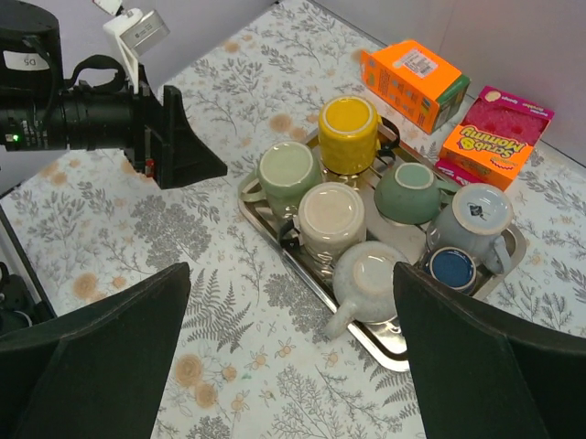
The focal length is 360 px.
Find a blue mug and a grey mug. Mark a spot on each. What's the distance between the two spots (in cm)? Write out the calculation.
Blue mug: at (456, 267), depth ≈ 40.0 cm
Grey mug: at (476, 215), depth ≈ 41.3 cm
Offset in the image plane ≈ 6.6 cm
Depth offset = 41.3 − 40.0 = 1.3 cm
Total distance = √(offset in the image plane² + depth offset²) = √(6.6² + 1.3²) = 6.7 cm
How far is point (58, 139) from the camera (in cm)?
32.5
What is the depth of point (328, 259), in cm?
48.2
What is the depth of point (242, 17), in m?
0.775
